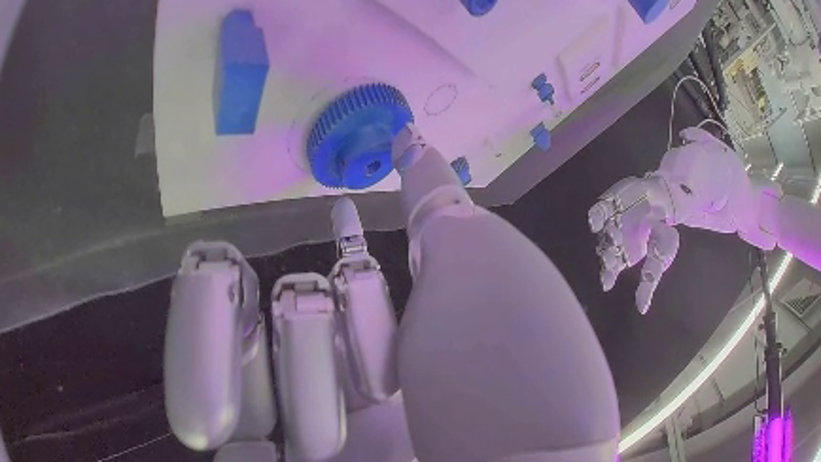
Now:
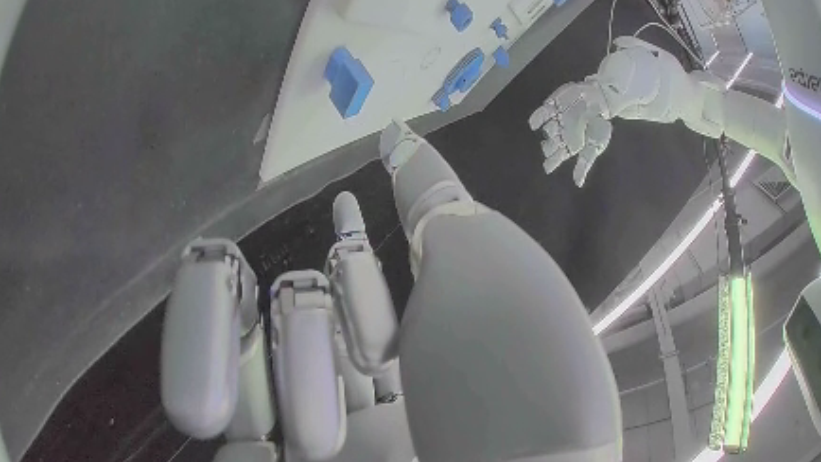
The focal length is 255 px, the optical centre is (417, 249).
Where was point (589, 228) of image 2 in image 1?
[613, 349]
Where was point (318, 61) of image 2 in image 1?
[202, 29]
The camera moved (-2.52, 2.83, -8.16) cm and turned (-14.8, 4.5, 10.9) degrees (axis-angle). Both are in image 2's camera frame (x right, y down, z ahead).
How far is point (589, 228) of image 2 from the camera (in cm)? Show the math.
Same point in image 1: (613, 349)
Lens distortion: too large to triangulate
Depth ≈ 109.7 cm
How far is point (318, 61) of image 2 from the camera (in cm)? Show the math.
Same point in image 1: (202, 29)
Lens distortion: too large to triangulate
Depth ≈ 11.1 cm
